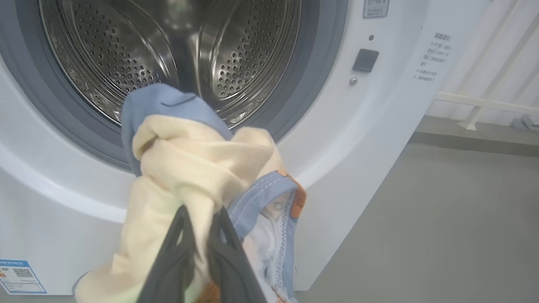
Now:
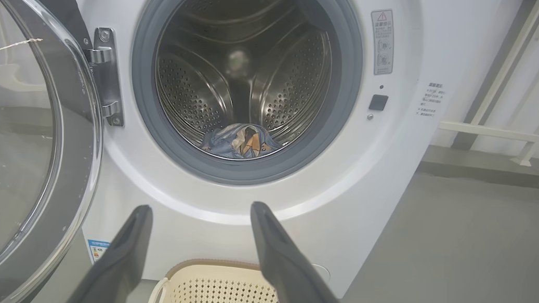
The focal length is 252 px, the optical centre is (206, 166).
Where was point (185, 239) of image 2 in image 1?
[115, 248]
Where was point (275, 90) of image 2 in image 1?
[228, 47]
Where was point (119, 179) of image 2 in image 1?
[1, 179]
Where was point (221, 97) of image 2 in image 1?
[160, 57]
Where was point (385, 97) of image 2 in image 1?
[374, 54]
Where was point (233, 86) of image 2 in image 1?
[175, 42]
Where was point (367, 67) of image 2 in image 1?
[354, 7]
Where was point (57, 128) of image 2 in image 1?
out of view
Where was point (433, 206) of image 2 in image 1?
[391, 175]
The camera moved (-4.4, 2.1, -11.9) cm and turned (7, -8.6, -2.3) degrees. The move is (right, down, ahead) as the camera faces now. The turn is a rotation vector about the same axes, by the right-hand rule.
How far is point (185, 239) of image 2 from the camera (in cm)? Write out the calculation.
In image 1: (115, 248)
Lens distortion: small
Corrected for the turn = (115, 248) rotated by (-7, 8.6, 2.3) degrees = (149, 276)
Parallax in y = 276 - 239 = 37 px
Pixels from centre = 276 - 166 = 110 px
Depth = (focal length * move down - pixels from centre * move ahead) / parallax = (252 * 2.1 - 110 * (-11.9)) / 37 = (529.2 - (-1309)) / 37 = 1838.2 / 37 = 49.7 cm
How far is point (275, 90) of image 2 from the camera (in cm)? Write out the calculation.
In image 1: (228, 47)
Lens distortion: small
Corrected for the turn = (228, 47) rotated by (-7, 8.6, 2.3) degrees = (269, 82)
Parallax in y = 82 - 90 = -8 px, too small to triangulate
Depth by eye ~ 61.4 cm
